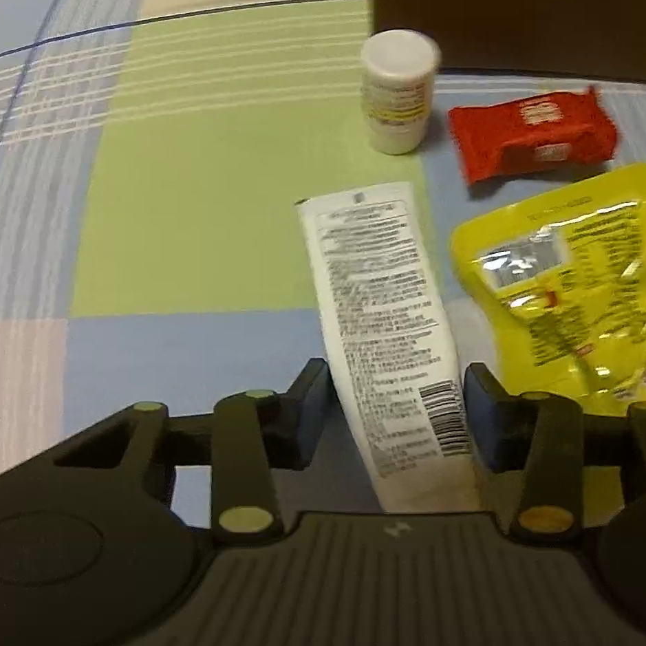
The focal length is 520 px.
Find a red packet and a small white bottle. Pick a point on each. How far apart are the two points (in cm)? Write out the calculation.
Red packet: pixel (543, 132), depth ~ 18.7 cm
Small white bottle: pixel (397, 60), depth ~ 17.3 cm
Gap across the image ~ 5.9 cm
Depth gap = 18.7 - 17.3 = 1.4 cm
Total distance = sqrt(gap across the image**2 + depth gap**2) = sqrt(5.9**2 + 1.4**2) = 6.1 cm
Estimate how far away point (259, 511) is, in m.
0.063
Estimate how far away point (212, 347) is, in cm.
17.4
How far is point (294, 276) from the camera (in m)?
0.186
